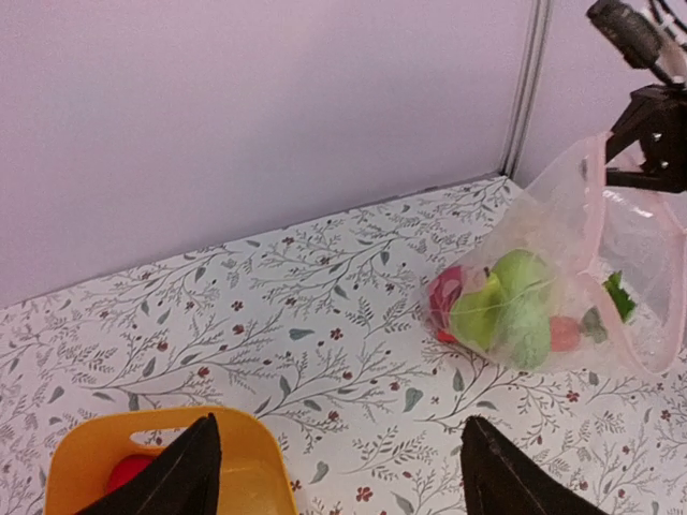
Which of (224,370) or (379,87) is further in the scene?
(379,87)

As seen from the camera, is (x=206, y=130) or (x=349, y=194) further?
(x=349, y=194)

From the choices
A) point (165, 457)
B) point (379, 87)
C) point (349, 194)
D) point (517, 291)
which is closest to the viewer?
point (165, 457)

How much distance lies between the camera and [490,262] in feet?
1.097

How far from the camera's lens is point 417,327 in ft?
1.499

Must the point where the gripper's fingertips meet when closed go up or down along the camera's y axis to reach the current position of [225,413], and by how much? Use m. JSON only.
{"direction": "down", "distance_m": 0.076}

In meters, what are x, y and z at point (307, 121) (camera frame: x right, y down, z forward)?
(-0.049, -0.197, 0.526)

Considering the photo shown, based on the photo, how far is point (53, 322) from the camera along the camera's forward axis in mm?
447

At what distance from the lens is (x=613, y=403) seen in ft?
1.153

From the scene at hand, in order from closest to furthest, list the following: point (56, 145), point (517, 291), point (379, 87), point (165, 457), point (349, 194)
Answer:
1. point (165, 457)
2. point (517, 291)
3. point (56, 145)
4. point (379, 87)
5. point (349, 194)

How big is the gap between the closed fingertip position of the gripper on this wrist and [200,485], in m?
0.041

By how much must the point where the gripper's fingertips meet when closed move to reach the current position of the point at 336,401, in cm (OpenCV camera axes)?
(-0.4, 11.4, 29.1)

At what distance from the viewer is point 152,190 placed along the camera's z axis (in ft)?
1.596

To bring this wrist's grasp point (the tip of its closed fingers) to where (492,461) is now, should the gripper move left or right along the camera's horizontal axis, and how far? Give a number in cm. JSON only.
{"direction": "right", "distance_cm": 3.5}

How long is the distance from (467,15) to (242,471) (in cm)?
71.9

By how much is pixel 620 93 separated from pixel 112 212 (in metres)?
0.857

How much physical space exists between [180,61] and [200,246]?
0.986 feet

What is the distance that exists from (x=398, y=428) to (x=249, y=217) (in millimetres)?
399

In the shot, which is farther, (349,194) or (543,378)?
(349,194)

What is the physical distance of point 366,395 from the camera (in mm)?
389

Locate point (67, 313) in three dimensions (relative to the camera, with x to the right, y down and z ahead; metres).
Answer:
(-0.430, 0.096, 0.462)

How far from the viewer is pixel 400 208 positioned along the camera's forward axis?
64.3 cm

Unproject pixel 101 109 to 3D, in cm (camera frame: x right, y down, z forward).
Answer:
(-31.0, -18.6, 38.2)

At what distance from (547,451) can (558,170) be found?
30.3 cm

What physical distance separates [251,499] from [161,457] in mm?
303

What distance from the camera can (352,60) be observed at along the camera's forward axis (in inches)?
19.26

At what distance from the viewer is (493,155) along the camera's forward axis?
2.413 ft
